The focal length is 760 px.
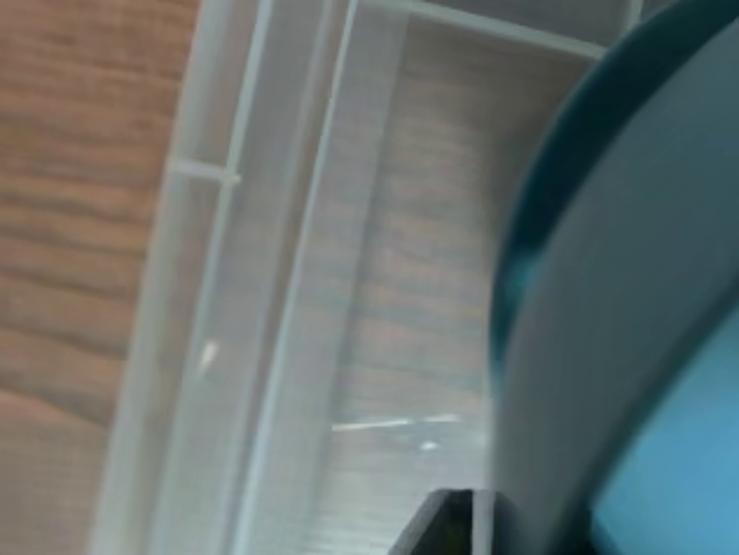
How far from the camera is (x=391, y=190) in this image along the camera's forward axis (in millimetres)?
229

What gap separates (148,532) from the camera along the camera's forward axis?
0.236m

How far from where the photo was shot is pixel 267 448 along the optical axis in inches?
9.21

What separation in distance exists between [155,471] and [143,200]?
0.079 metres

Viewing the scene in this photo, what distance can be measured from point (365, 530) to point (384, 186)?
104mm

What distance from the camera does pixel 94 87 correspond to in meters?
0.229

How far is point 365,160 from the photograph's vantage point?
229 millimetres

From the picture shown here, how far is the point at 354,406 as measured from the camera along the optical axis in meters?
0.233

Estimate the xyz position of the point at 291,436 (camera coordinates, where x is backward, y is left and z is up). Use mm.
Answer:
(-234, 22, -47)

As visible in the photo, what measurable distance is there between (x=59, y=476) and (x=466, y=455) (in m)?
0.118

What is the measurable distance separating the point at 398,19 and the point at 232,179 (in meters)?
0.068

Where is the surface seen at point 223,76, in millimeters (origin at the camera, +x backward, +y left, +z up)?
(-228, 41, 59)

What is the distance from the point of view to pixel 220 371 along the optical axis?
23.3 cm

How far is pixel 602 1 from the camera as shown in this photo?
0.223m

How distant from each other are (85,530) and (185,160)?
0.111 metres

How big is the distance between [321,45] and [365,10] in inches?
0.66

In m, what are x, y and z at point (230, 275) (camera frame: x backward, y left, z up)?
(-0.231, 0.040, 0.001)

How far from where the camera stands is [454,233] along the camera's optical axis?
229 mm
